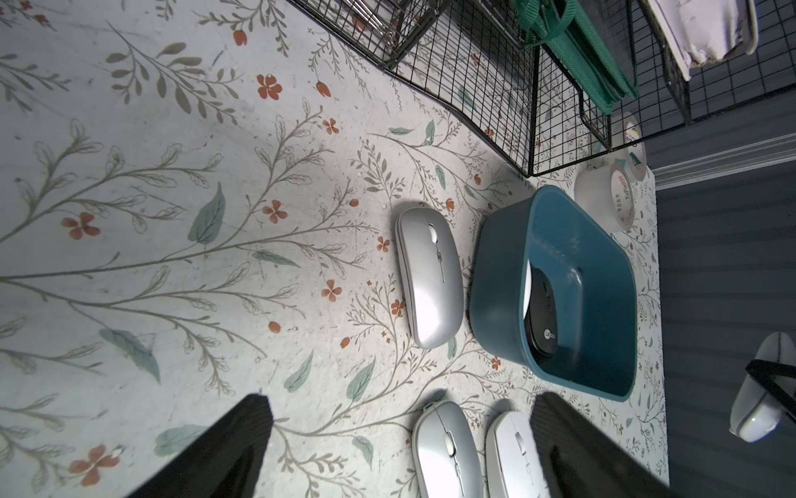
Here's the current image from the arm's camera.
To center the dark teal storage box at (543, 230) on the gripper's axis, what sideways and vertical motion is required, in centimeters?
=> The alignment correction needed for the dark teal storage box at (543, 230) in the gripper's frame is 17.2 cm right and 4.2 cm down.
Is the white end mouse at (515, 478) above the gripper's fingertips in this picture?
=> No.
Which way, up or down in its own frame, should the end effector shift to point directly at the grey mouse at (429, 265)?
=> In the gripper frame, pointing straight at the grey mouse at (429, 265) requires the gripper to move down.
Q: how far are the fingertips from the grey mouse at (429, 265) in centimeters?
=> Right now, the grey mouse at (429, 265) is 13.4 cm from the gripper tips.
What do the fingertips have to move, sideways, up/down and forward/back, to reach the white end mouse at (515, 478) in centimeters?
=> My fingers reach the white end mouse at (515, 478) once I move 10.6 cm right, 19.7 cm down and 7.4 cm forward.
